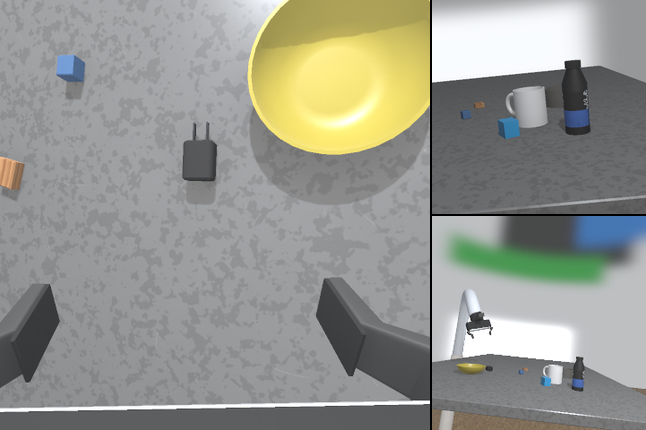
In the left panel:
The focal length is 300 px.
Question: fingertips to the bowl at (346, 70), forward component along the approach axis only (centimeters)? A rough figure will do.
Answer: Approx. 19 cm.

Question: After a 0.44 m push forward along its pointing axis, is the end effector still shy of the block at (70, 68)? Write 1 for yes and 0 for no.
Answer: 0

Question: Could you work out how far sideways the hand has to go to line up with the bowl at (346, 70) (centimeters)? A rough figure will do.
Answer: 14 cm right.

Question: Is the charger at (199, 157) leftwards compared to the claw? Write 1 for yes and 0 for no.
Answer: 0

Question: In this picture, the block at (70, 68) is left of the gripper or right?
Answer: Left.

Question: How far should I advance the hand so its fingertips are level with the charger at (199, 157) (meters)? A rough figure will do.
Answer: Approx. 0.18 m.

